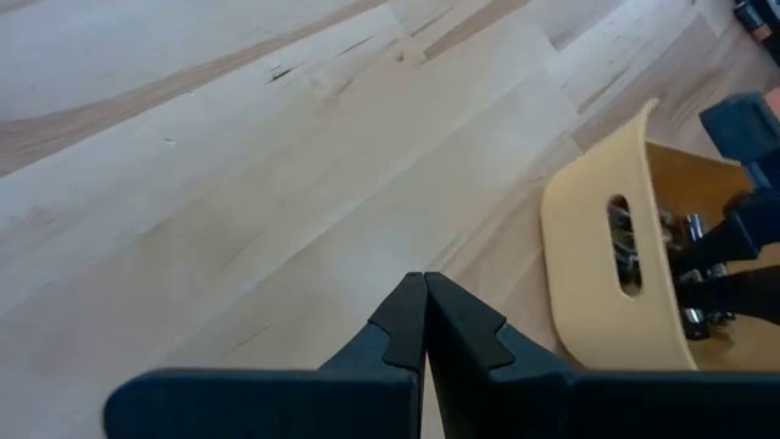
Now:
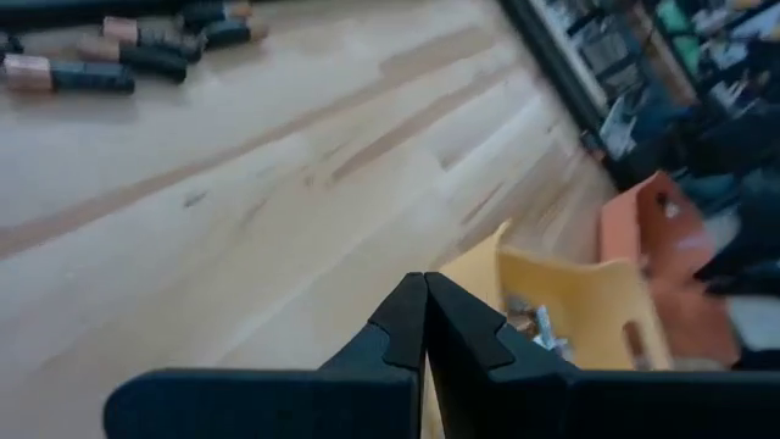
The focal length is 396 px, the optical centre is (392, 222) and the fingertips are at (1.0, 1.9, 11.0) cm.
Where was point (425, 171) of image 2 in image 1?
[533, 49]
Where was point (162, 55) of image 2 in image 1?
out of view
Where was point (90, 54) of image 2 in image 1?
out of view
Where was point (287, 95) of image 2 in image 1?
out of view
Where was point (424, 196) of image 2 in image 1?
[532, 78]
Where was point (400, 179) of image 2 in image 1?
[503, 58]
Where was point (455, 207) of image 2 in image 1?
[571, 92]
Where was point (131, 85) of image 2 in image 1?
out of view
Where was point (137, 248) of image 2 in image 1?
[228, 121]
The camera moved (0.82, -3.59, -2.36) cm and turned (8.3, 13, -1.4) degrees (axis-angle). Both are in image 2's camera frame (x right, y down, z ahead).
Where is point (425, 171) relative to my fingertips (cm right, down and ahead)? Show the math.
Same point in image 1: (533, 49)
Lens distortion: small
Without the rotation = (533, 49) rotated by (-8.3, -13, 1.4) degrees = (436, 123)
Shift in y = 123 - 171 = -48 px
Pixels from centre = 123 - 222 = -99 px
Depth = (focal length * move down - pixels from centre * move ahead) / shift = (396 * (-3.59) - (-99) * (-2.36)) / (-48) = (-1421.64 - 233.64) / (-48) = -1655.28 / (-48) = 34.5 cm
Right of the camera = (x - centre x) * depth / focal length = (425 - 392) * 34.5 / 396 = 2.9 cm
Down from the camera = (y - centre y) * depth / focal length = (171 - 222) * 34.5 / 396 = -4.4 cm
Offset = (right, down, depth) - fingertips = (2.9, -4.4, 34.5) - (1.0, 1.9, 11.0) = (1.9, -6.3, 23.5) cm
Between the fingers? no
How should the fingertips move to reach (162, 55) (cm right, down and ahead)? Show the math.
Same point in image 1: out of view, so can't triangulate
Depth ~ 21.6 cm
Right of the camera ~ -12.7 cm
Down from the camera ~ -9.2 cm
Offset = (right, down, depth) - fingertips = (-12.7, -9.2, 21.6) - (1.0, 1.9, 11.0) = (-13.7, -11.1, 10.6) cm
Between the fingers? no
